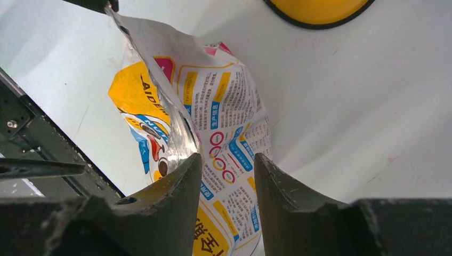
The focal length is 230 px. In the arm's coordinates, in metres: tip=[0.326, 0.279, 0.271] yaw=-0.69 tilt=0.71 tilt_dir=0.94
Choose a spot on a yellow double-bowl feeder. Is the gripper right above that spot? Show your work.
Yellow double-bowl feeder: pixel (313, 14)
Where the gripper would land: (233, 125)
Gap right in the picture ≈ 0.122 m
Gap up in the picture ≈ 0.157 m
Picture right, in the arm's axes = (cos(yaw), sin(yaw)) = (cos(-0.69), sin(-0.69)) = (0.771, -0.637)
Picture up, in the arm's axes = (-sin(yaw), cos(yaw)) = (0.637, 0.771)
Move = gap right × picture right + gap up × picture up = 0.122 × (0.771, -0.637) + 0.157 × (0.637, 0.771) = (0.194, 0.043) m
Goal = tip + move = (0.326, 0.279) + (0.194, 0.043) = (0.520, 0.322) m
Distance to move = √(0.194² + 0.043²) = 0.199 m
Lined up (within 0.02 m)? 0.199 ≥ 0.02, so no
